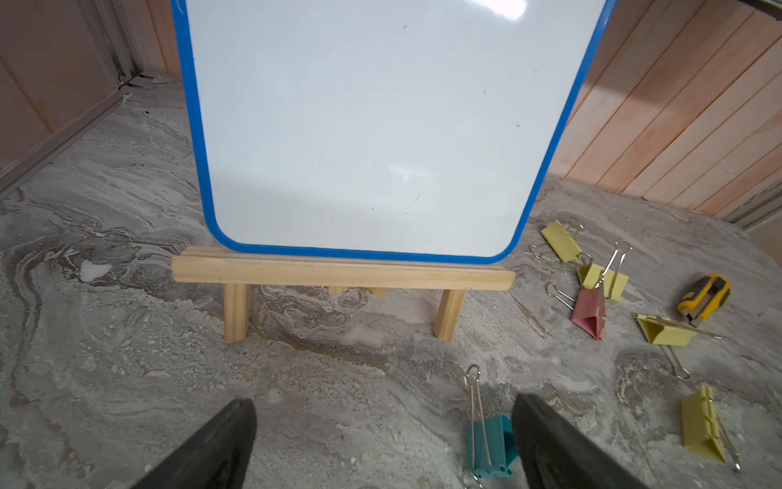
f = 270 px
From the camera's view, to which side is the gripper displaced from the wooden easel, left or right? -> Right.
If the photo were read like a map with north at the top, which of the wooden easel or the blue clip would be further south? -> The blue clip.
After turning the image 90 degrees counterclockwise, is the blue clip below or above the wooden easel? -> Above.
